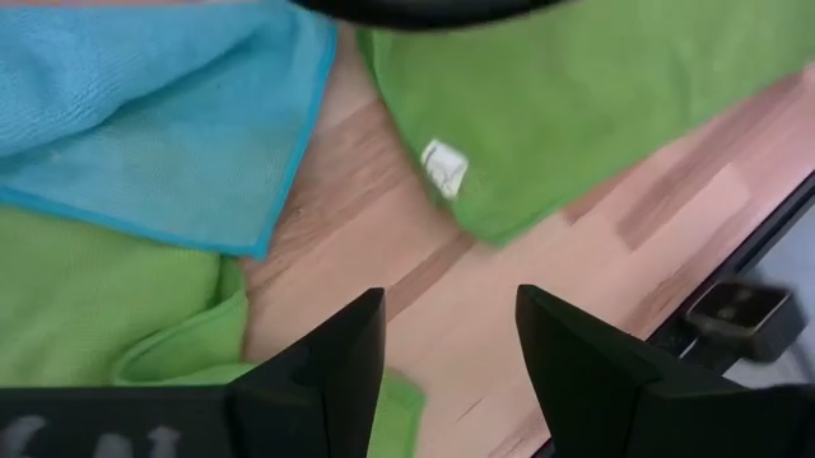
Prompt: If this picture were projected onto a screen, which side would the green towel at column 548, row 94 be on for the audience in front: left or right?
Response: right

Prompt: Is the green towel at column 548, row 94 neither right of the centre nor in the exact middle of the photo?
Response: no

